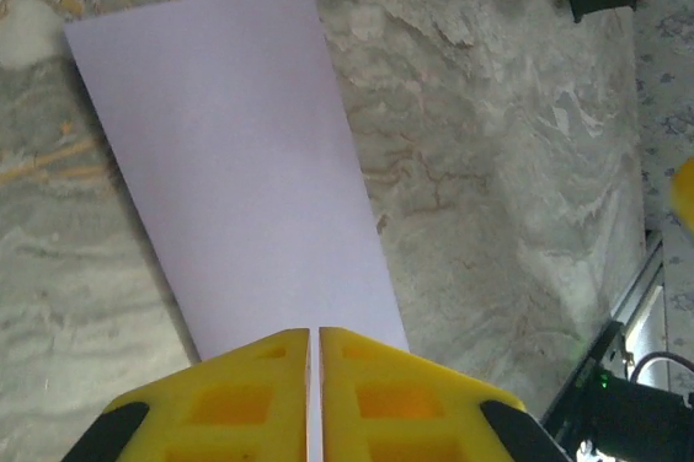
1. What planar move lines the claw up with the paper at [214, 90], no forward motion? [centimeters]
3.2 left, 2.8 up
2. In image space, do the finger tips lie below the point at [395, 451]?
no
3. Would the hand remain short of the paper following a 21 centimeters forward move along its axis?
no
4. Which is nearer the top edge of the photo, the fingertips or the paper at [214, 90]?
the paper at [214, 90]
